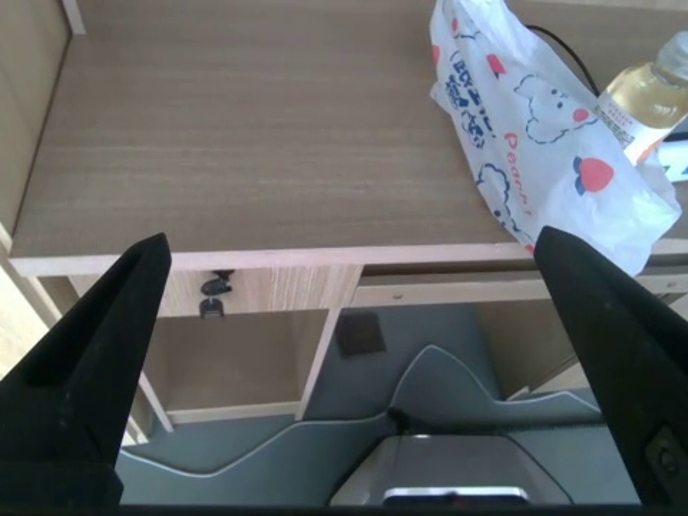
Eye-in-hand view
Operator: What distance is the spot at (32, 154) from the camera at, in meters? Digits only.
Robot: 0.418
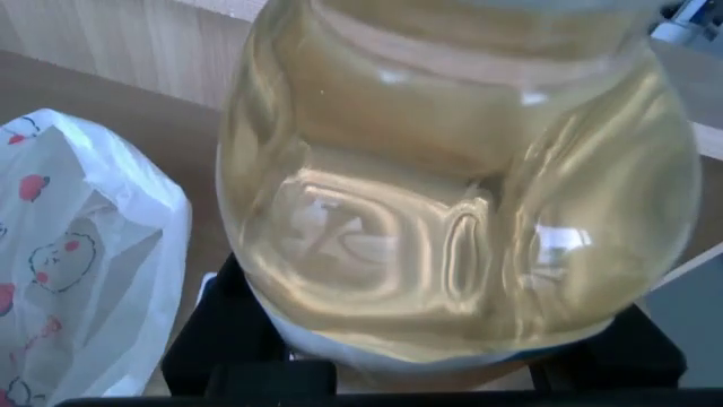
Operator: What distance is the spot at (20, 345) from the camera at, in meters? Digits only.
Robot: 0.323
